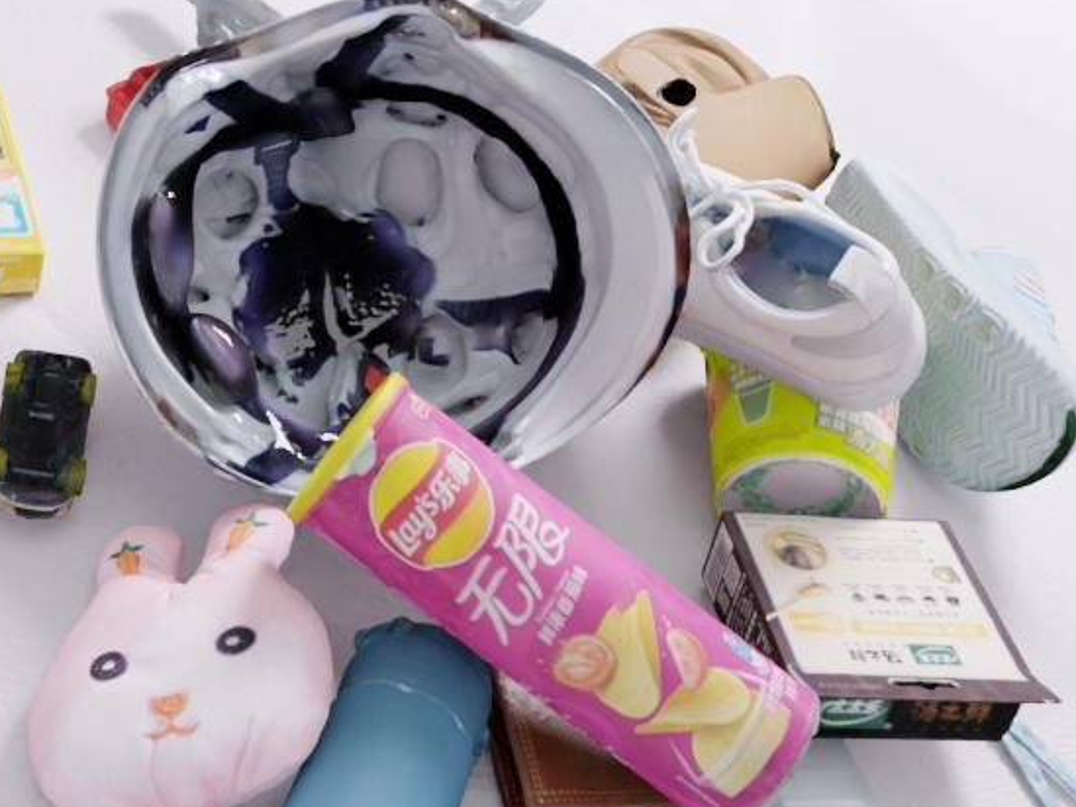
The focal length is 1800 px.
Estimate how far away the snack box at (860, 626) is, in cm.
79.0
